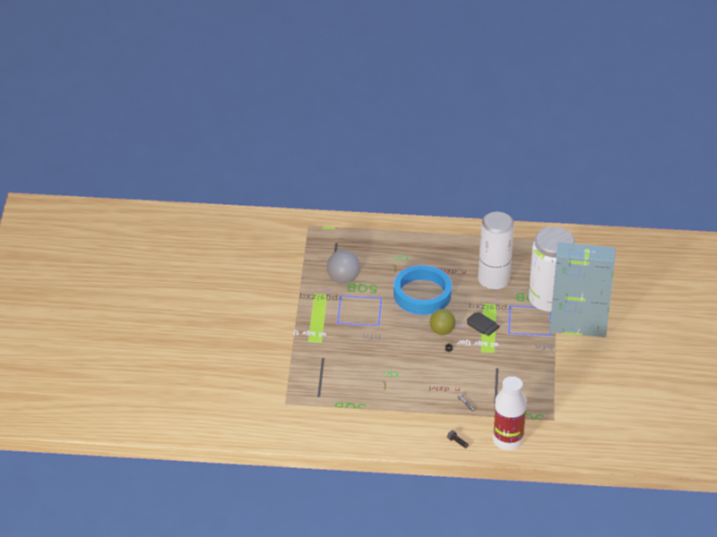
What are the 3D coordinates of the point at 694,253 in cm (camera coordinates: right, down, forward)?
(57.3, -2.5, 426.9)

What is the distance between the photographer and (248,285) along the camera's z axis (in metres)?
4.193

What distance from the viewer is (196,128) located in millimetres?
5886

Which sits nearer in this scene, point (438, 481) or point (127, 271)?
point (127, 271)

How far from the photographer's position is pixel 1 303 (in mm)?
4149

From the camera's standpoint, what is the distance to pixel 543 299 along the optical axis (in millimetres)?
4131

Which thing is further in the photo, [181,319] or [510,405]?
[181,319]

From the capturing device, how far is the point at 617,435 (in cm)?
394.5

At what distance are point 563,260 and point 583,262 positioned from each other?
0.104 ft

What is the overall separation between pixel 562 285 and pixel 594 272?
0.061 metres

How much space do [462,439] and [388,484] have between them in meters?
1.146

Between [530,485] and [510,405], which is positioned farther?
[530,485]

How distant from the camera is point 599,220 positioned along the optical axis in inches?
222.89

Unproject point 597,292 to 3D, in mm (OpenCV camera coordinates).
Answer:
(386, 38, 4044)

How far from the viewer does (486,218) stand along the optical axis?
13.523 ft

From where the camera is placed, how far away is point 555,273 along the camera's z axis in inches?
158.59

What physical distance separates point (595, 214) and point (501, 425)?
1855 millimetres
